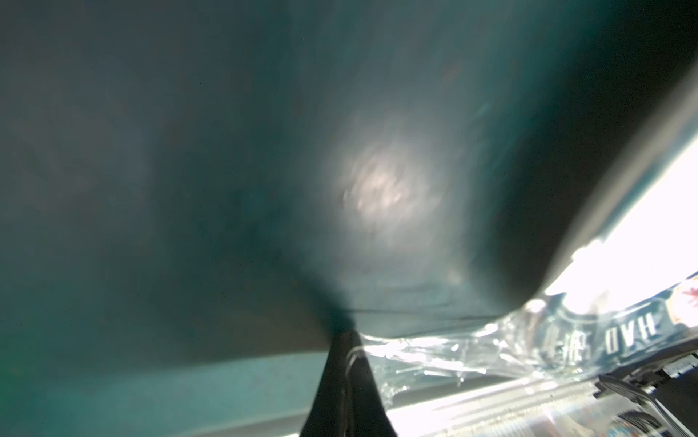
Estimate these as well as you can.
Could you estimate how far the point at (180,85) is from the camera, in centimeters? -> The point at (180,85) is at a depth of 4.1 centimeters.
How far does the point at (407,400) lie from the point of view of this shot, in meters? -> The point at (407,400) appears at a camera distance of 0.144 meters.
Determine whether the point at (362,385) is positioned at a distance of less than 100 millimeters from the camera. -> Yep
